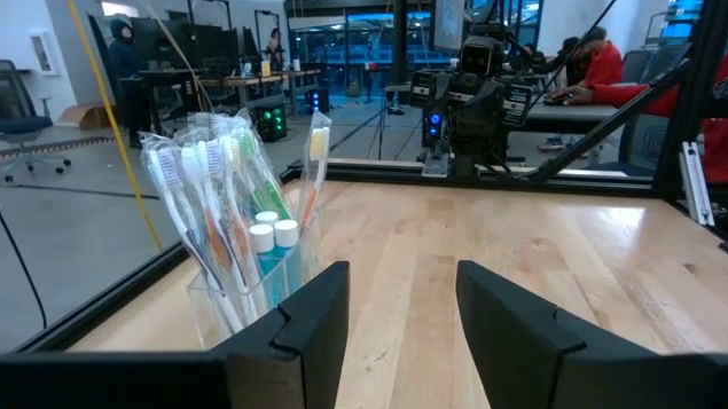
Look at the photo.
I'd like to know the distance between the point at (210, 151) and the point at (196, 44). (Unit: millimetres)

In the real scene, the point at (210, 151) and the point at (196, 44) are separated by 4482 millimetres, point to point.

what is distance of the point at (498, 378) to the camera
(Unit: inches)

Measured from the camera, the point at (498, 378) is 3.1 inches away.

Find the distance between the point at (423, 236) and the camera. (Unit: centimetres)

In camera coordinates, the point at (423, 236) has a depth of 54.0 centimetres.

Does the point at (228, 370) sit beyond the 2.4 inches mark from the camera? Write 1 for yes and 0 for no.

0

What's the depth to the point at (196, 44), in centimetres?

The camera sees the point at (196, 44) at a depth of 407.7 centimetres.

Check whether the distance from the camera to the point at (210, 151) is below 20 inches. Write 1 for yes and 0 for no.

1

